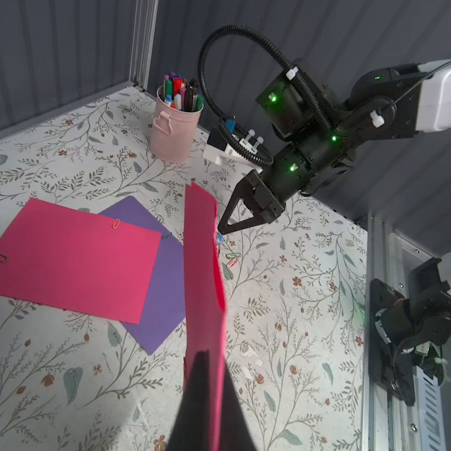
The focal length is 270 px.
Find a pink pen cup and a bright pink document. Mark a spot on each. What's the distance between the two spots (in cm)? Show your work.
Pink pen cup: pixel (174, 124), depth ≈ 50.8 cm
Bright pink document: pixel (79, 264), depth ≈ 37.7 cm
Gap across the image ≈ 25.6 cm
Depth gap = 50.8 - 37.7 = 13.1 cm
Distance = √(gap across the image² + depth gap²) = √(25.6² + 13.1²) = 28.8 cm
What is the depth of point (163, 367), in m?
0.332
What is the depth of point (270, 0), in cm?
54.4
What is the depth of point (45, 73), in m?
0.528
